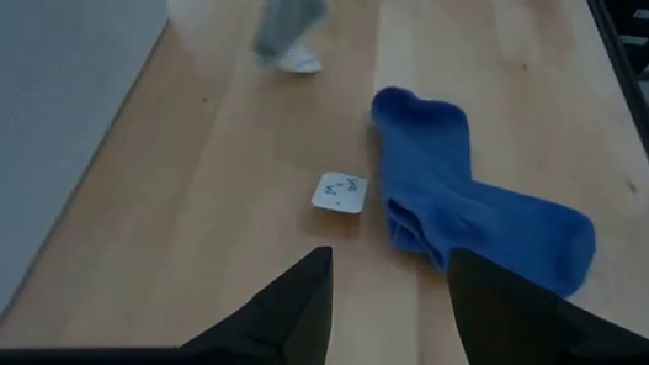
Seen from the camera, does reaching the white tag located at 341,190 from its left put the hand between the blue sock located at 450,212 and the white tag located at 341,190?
no

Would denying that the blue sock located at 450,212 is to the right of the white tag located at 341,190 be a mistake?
yes

